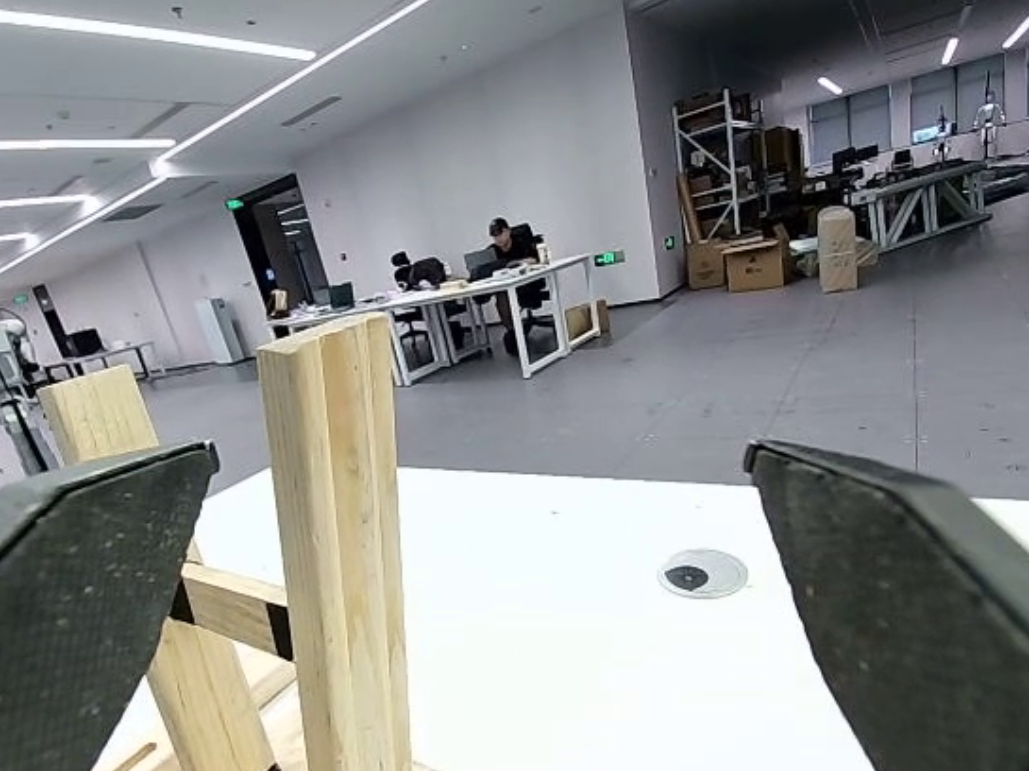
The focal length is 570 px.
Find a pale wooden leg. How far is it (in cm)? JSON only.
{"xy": [327, 382], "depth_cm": 15.5}
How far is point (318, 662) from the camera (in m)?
0.177
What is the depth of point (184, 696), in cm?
27.2
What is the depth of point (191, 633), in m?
0.273
